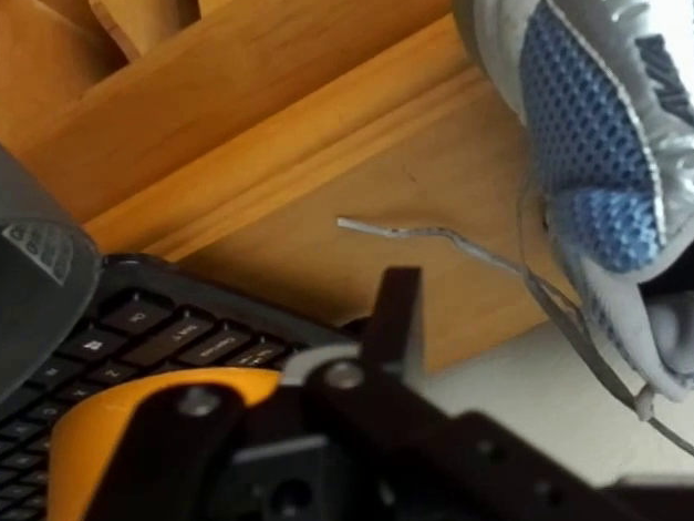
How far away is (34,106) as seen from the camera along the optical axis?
19.02 inches

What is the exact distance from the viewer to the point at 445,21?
0.277m

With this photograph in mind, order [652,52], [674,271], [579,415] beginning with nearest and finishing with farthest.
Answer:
[652,52]
[674,271]
[579,415]

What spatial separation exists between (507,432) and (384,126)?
0.193 m

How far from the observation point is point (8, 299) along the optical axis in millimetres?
248

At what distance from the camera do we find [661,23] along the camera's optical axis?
159 millimetres

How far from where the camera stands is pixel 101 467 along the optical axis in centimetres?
33.7

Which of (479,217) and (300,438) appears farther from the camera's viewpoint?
(479,217)

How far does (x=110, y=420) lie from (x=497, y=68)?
219 mm

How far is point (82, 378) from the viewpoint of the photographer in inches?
13.42

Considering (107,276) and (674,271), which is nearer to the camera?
(674,271)

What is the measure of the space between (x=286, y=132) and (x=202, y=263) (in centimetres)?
6.6

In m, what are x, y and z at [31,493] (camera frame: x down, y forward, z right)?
(0.112, 0.434, -0.149)

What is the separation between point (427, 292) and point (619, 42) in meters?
0.235

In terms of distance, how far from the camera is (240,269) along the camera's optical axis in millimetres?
332

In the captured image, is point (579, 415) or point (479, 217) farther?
point (579, 415)

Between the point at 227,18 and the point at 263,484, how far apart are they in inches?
8.46

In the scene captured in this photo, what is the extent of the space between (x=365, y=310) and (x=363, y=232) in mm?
76

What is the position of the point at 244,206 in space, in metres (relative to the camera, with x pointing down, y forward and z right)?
(-0.020, 0.302, -0.036)

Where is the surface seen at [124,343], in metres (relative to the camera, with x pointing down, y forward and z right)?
(0.030, 0.326, -0.082)

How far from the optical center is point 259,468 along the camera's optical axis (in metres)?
0.116

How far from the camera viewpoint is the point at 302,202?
30.1 centimetres

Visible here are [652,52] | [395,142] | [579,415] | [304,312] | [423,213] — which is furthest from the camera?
[579,415]
